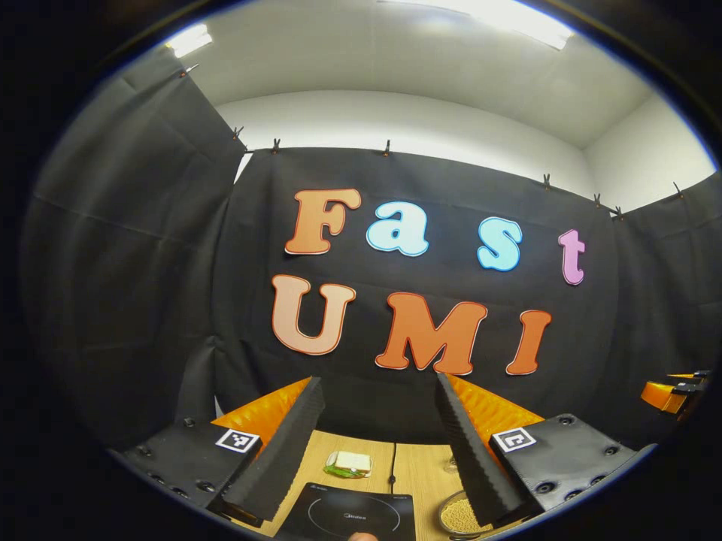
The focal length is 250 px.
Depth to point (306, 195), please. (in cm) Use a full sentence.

Point (306, 195) has a depth from the camera of 93.5 centimeters.

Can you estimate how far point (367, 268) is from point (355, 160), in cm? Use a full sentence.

Going straight from point (355, 160) to point (367, 268) covers 55.1 centimeters.

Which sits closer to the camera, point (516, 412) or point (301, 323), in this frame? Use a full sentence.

Comparing point (516, 412) with point (301, 323), the nearer to the camera is point (516, 412).

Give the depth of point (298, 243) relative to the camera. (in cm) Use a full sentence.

Looking through the camera, point (298, 243) is about 91.9 centimeters away.

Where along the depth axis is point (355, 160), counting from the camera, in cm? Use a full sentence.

The distance between the lens and point (355, 160) is 94.9 centimeters.

